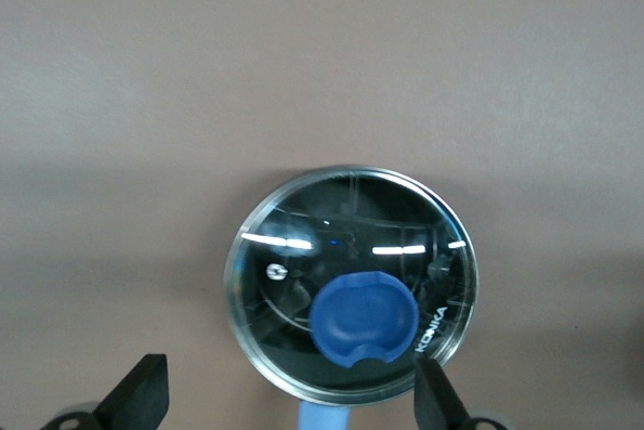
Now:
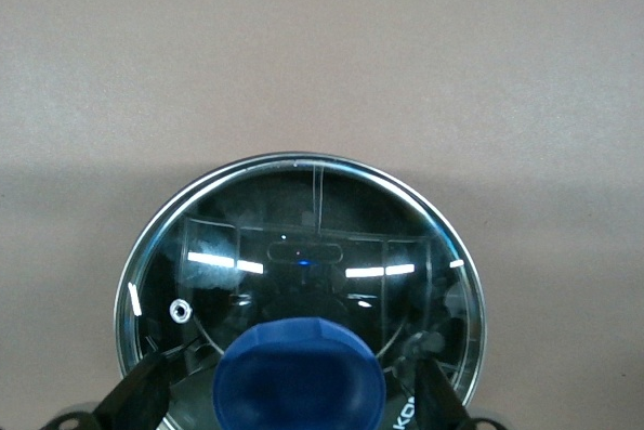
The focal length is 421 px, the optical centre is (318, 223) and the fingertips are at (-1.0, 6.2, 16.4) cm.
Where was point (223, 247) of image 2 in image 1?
[303, 228]
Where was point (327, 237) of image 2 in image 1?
[359, 223]
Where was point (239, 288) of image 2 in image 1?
[316, 259]
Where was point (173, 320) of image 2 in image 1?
[269, 278]
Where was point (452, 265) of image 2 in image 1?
[452, 246]
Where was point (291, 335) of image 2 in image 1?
[361, 282]
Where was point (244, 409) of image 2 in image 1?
[330, 329]
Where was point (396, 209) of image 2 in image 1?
[412, 204]
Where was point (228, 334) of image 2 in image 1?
[310, 286]
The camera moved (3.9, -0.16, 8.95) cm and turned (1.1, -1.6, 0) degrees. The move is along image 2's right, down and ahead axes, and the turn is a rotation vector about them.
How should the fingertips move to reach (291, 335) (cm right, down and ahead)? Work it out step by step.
Match in image 1: (361, 282)
Lens distortion: small
Corrected for the turn = (361, 282) rotated by (-1.1, 1.6, 0) degrees = (373, 290)
Parallax in x = 373 - 291 = 82 px
Pixels from centre = 373 - 318 = 55 px
Depth = (focal length * move right - pixels from centre * move ahead) / parallax = (421 * 3.9 - 55 * 8.95) / 82 = (1641.9 - 492.25) / 82 = 1149.65 / 82 = 14.0 cm
Right of the camera = (x - centre x) * depth / focal length = (291 - 318) * 14.0 / 421 = -0.9 cm
Down from the camera = (y - centre y) * depth / focal length = (335 - 223) * 14.0 / 421 = 3.7 cm
From the fingertips = (right, down, depth) - fingertips = (-0.9, 3.7, 14.0) - (-1.0, 6.2, 16.4) = (0.1, -2.5, -2.4) cm
Would the fingertips close on that exact spot? no
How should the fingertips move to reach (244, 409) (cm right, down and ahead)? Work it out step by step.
Match in image 1: (330, 329)
Lens distortion: small
Corrected for the turn = (330, 329) rotated by (-1.1, 1.6, 0) degrees = (342, 338)
Parallax in x = 342 - 244 = 98 px
Pixels from centre = 342 - 318 = 24 px
Depth = (focal length * move right - pixels from centre * move ahead) / parallax = (421 * 3.9 - 24 * 8.95) / 98 = (1641.9 - 214.8) / 98 = 1427.1 / 98 = 14.6 cm
Right of the camera = (x - centre x) * depth / focal length = (244 - 318) * 14.6 / 421 = -2.6 cm
Down from the camera = (y - centre y) * depth / focal length = (409 - 223) * 14.6 / 421 = 6.5 cm
From the fingertips = (right, down, depth) - fingertips = (-2.6, 6.5, 14.6) - (-1.0, 6.2, 16.4) = (-1.6, 0.3, -1.8) cm
Would the fingertips close on that exact spot? yes
